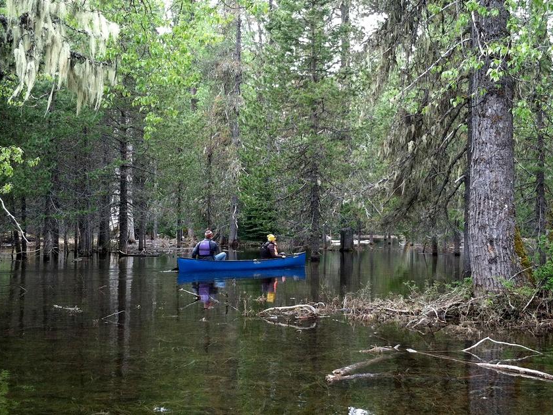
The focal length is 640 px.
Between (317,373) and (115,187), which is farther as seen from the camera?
(115,187)

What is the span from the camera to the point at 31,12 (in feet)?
27.8

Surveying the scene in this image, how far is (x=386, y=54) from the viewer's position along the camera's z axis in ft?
41.1

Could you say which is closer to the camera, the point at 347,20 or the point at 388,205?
the point at 388,205

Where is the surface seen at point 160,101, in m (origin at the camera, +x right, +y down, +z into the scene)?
(-5.06, -4.61, 28.25)

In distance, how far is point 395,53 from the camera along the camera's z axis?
12.5 m

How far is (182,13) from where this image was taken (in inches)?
543

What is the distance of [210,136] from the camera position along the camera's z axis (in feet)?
116

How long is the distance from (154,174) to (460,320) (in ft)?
75.7

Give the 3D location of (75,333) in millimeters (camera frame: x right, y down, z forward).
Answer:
(-2979, 1869, 9638)

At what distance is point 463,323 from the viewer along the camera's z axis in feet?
32.8

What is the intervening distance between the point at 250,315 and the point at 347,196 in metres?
7.91

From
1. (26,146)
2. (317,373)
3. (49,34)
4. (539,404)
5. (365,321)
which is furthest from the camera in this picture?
(26,146)

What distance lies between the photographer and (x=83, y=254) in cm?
3127

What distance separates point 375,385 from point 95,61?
6.66 m

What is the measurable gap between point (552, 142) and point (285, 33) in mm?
14681

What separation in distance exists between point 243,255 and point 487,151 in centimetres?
2502

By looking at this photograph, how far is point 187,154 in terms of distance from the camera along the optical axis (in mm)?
32537

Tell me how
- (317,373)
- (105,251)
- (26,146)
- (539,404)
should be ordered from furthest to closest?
1. (105,251)
2. (26,146)
3. (317,373)
4. (539,404)

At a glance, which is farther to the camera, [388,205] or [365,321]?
[388,205]

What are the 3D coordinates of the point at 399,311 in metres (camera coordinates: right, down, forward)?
(2.10, 1.76, 10.91)

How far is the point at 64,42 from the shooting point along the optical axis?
908 centimetres

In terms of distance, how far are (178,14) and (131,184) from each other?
19.2 meters
